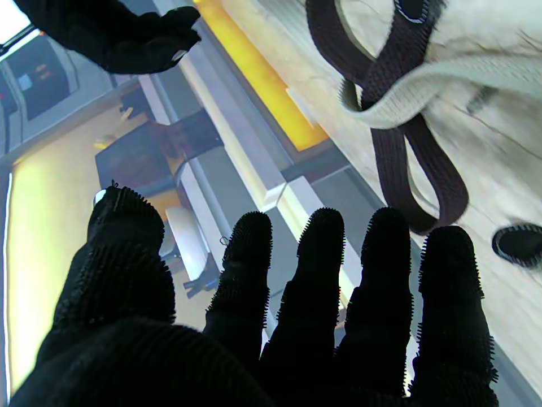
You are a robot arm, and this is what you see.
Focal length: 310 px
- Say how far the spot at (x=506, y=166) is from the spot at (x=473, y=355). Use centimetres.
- 15 centimetres
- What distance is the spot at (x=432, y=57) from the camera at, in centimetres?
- 20 centimetres
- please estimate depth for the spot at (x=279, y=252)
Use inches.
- 19 inches
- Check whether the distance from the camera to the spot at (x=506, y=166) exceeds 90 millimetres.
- yes
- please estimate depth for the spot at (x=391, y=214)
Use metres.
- 0.12 metres
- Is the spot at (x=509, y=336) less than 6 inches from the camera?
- no
